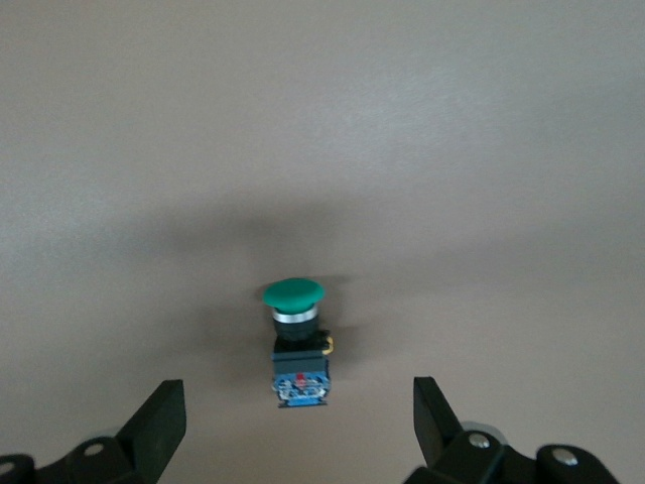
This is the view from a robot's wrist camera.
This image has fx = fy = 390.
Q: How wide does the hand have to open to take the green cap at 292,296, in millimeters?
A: I'd say 37 millimeters.
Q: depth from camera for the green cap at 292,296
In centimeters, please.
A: About 24.0 centimeters from the camera.
